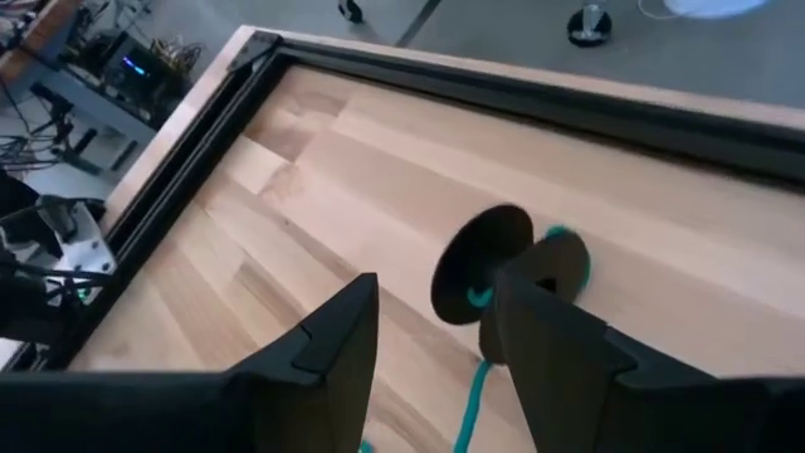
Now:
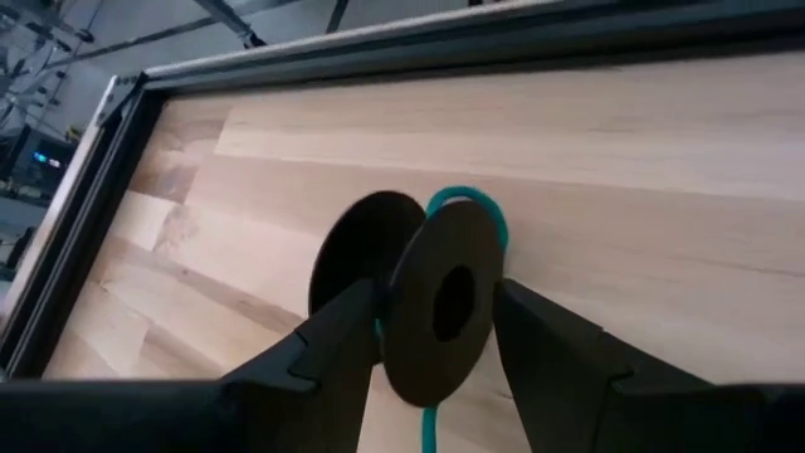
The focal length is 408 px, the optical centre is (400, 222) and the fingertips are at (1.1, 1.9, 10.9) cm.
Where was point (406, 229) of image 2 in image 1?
[517, 242]
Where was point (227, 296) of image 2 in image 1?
[322, 253]
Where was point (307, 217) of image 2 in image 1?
[409, 211]
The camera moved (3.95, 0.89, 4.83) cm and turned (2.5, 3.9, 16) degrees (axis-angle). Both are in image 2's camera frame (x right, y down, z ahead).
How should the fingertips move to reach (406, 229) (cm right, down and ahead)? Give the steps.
Match in image 1: (517, 242)
Lens distortion: small
Without the rotation = (517, 242) rotated by (-2.5, -3.9, -16) degrees = (491, 230)
Parallax in x = 491 − 406 = 85 px
Pixels from centre = 491 − 400 = 91 px
Depth = (focal length × move right − pixels from centre × move ahead) ÷ parallax = (408 × 3.95 − 91 × 4.83) ÷ 85 = (1611.6 − 439.53) ÷ 85 = 1172.07 ÷ 85 = 13.8 cm
Right of the camera = (x − centre x) × depth ÷ focal length = (406 − 400) × 13.8 ÷ 408 = 0.2 cm
Down from the camera = (y − centre y) × depth ÷ focal length = (229 − 222) × 13.8 ÷ 408 = 0.2 cm
Offset = (right, down, depth) − fingertips = (0.2, 0.2, 13.8) − (1.1, 1.9, 10.9) = (-0.9, -1.7, 2.9) cm
Between the fingers? no
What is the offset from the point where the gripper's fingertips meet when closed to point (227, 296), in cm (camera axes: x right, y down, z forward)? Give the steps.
Match in image 1: (322, 253)
Lens distortion: small
Without the rotation = (322, 253) rotated by (-2.5, -3.9, -16) degrees = (307, 296)
Parallax in x = 307 − 227 = 80 px
Pixels from centre = 307 − 400 = -93 px
Depth = (focal length × move right − pixels from centre × move ahead) ÷ parallax = (408 × 3.95 − (-93) × 4.83) ÷ 80 = (1611.6 − (-449.19)) ÷ 80 = 2060.79 ÷ 80 = 25.8 cm
Right of the camera = (x − centre x) × depth ÷ focal length = (227 − 400) × 25.8 ÷ 408 = -10.9 cm
Down from the camera = (y − centre y) × depth ÷ focal length = (296 − 222) × 25.8 ÷ 408 = 4.7 cm
Offset = (right, down, depth) − fingertips = (-10.9, 4.7, 25.8) − (1.1, 1.9, 10.9) = (-12.0, 2.8, 14.9) cm
Between the fingers? no
